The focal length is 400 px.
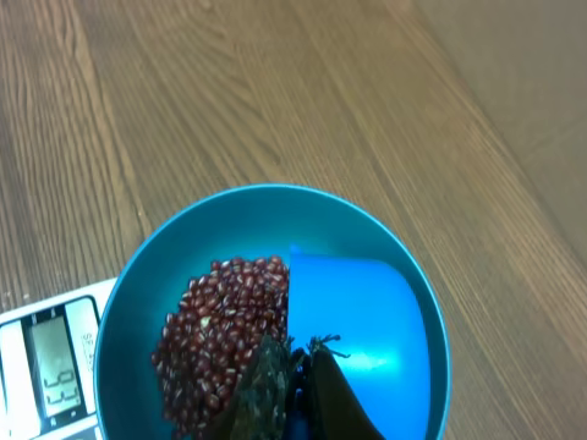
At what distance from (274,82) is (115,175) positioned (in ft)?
0.564

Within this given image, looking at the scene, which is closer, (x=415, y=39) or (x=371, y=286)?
(x=371, y=286)

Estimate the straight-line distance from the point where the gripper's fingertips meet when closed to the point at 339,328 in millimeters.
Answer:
30

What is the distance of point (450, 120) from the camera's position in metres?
0.424

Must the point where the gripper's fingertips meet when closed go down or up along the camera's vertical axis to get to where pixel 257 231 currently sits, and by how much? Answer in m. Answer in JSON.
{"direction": "up", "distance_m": 0.027}

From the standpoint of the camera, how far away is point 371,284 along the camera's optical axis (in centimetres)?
13.8

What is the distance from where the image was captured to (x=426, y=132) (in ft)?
1.336

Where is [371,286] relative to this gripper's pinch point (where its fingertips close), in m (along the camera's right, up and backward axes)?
(0.024, 0.011, -0.042)

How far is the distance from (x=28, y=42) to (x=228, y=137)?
7.21 inches

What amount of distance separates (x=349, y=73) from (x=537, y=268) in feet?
0.885

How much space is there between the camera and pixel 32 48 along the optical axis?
0.334 meters

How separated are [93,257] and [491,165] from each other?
382mm

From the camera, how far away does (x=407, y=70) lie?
439 millimetres

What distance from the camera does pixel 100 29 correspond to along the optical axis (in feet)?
1.176

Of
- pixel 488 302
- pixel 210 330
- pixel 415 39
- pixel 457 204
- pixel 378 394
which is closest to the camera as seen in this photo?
pixel 378 394

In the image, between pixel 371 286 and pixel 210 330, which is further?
pixel 210 330

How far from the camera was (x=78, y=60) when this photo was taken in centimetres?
34.0

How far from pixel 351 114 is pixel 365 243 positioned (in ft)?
0.650

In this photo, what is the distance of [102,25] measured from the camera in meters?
0.361

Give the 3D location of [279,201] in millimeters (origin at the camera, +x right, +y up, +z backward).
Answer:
(-8, 11, -226)

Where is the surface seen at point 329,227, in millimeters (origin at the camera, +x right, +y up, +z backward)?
(22, -5, -240)

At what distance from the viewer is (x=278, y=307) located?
0.793 ft

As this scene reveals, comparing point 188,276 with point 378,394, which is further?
point 188,276

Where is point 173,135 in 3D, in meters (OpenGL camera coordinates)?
(-0.100, 0.071, -0.333)

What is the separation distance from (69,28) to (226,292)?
0.942ft

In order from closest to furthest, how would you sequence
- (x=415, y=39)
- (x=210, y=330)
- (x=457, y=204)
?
(x=210, y=330) < (x=457, y=204) < (x=415, y=39)

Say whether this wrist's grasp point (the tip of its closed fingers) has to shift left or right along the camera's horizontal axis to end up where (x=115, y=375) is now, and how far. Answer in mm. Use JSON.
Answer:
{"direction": "left", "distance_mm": 81}
